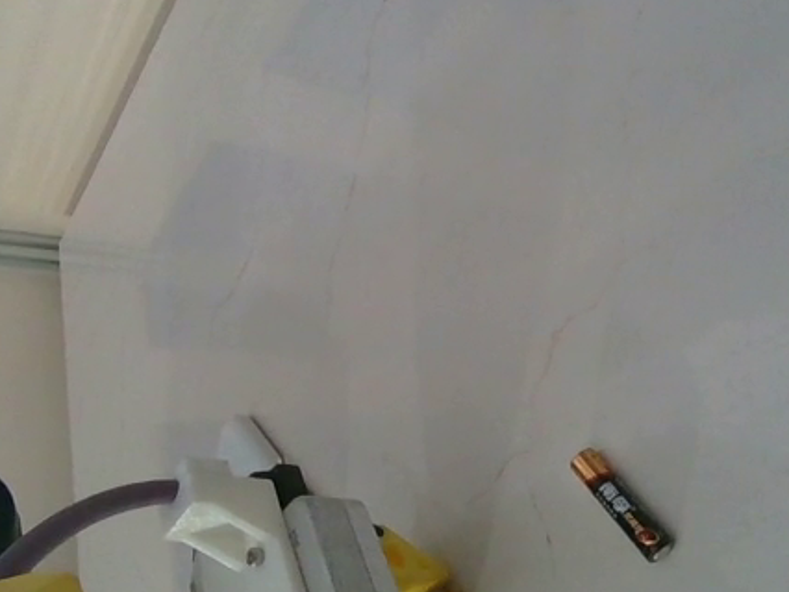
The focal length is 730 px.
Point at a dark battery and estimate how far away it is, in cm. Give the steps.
Location: (638, 524)
Edges: (578, 454), (664, 553)
Span in the image = √((664 - 578)² + (553 - 454)²) = 131 px
True span ≈ 4.3 cm
Distance = focal length · true span / span in the image = 730 · 4.3 / 131 = 24.0 cm
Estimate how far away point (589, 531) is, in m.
0.257
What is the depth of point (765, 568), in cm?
20.8
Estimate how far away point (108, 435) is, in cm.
70.9
